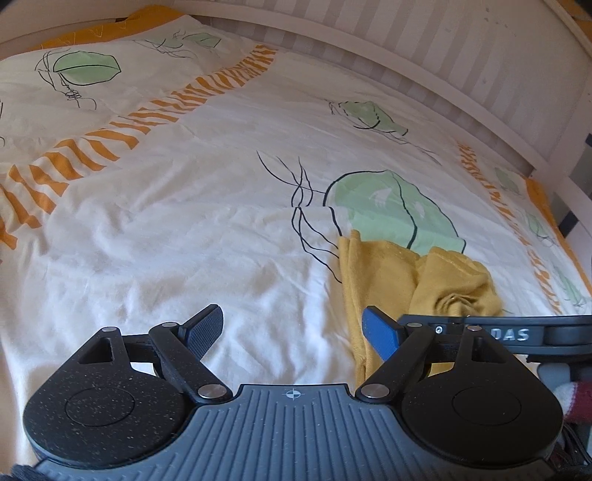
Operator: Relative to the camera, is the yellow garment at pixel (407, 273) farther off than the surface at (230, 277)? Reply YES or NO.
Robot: YES.
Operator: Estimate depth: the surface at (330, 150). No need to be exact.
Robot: About 19 inches.
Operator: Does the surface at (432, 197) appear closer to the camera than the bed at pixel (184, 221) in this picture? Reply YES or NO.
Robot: NO.
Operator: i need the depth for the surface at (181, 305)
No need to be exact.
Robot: About 7 inches.
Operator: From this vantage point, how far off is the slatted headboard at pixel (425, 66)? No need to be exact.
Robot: About 32 inches.
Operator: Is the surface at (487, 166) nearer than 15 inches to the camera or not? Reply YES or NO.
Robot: NO.
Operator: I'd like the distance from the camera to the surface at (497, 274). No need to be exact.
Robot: About 14 inches.
